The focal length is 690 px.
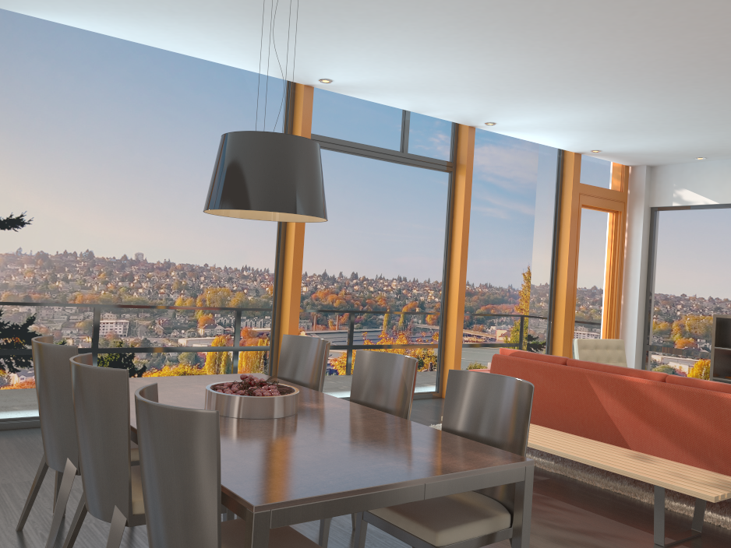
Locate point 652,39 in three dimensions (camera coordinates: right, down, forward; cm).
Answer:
(202, -165, 487)

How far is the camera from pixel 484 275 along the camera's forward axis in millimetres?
8432

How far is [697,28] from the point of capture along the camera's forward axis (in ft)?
15.2

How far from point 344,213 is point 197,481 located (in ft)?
17.7

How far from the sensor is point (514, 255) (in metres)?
8.75

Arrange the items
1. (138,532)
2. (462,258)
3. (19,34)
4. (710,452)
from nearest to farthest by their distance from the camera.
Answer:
(138,532)
(710,452)
(19,34)
(462,258)

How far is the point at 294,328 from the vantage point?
662 centimetres

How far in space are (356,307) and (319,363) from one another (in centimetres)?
322

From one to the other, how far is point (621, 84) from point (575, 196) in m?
3.27

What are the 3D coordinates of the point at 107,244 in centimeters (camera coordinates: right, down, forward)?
(-215, -25, 573)

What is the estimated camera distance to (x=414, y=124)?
7681 mm

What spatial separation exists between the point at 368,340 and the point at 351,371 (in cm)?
38

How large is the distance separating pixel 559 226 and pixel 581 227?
1.35 feet

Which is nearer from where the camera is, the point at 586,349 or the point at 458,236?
the point at 586,349

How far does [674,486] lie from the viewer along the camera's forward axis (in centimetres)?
368

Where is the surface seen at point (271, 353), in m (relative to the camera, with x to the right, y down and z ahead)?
(-0.91, 0.77, 6.70)

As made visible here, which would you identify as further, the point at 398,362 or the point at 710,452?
the point at 710,452

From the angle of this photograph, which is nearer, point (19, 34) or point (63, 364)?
point (63, 364)

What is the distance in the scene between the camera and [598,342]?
24.6 feet

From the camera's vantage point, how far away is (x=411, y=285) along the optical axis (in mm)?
7744

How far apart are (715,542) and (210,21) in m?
4.69

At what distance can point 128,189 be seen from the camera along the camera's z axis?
582 centimetres

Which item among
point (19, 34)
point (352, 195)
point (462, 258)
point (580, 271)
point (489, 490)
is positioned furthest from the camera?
point (580, 271)
